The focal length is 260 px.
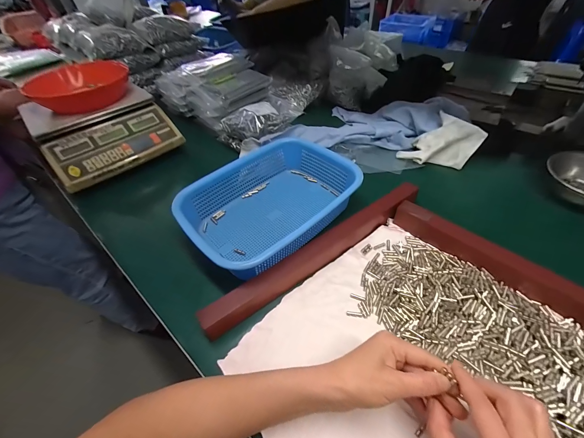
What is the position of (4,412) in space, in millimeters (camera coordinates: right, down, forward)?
(-1181, 796, 1059)

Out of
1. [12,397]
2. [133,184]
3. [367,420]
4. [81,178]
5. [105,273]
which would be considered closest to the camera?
[367,420]

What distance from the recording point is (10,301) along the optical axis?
84.0 cm

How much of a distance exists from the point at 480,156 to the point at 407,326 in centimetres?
48.9

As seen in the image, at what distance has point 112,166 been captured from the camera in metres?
0.545

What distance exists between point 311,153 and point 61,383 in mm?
1472

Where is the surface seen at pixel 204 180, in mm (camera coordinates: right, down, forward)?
(-150, -66, 441)

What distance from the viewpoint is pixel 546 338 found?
0.295 meters

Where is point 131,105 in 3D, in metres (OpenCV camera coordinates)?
(-0.378, -0.268, 0.610)

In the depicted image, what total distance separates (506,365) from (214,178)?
0.472m

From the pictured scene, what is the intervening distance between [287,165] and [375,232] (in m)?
0.237

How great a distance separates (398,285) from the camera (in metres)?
0.358

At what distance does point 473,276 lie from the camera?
1.180 ft

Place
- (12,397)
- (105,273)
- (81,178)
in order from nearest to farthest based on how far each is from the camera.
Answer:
(81,178), (105,273), (12,397)

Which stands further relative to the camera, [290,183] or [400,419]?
[290,183]

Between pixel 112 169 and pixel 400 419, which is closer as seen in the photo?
pixel 400 419

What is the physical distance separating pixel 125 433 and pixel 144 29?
0.999 m

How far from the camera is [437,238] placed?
0.394m

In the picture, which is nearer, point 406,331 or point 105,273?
point 406,331

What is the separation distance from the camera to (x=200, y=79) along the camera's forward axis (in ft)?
2.113

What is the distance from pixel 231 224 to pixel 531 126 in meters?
0.731

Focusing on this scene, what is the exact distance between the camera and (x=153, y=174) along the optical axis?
2.115 ft

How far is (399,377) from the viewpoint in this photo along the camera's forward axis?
22.9 cm
